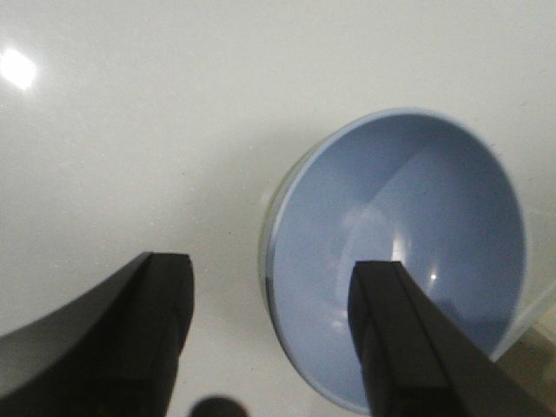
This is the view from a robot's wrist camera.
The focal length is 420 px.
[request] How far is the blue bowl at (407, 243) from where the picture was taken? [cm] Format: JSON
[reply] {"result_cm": 25.0}
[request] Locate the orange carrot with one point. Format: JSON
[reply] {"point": null}
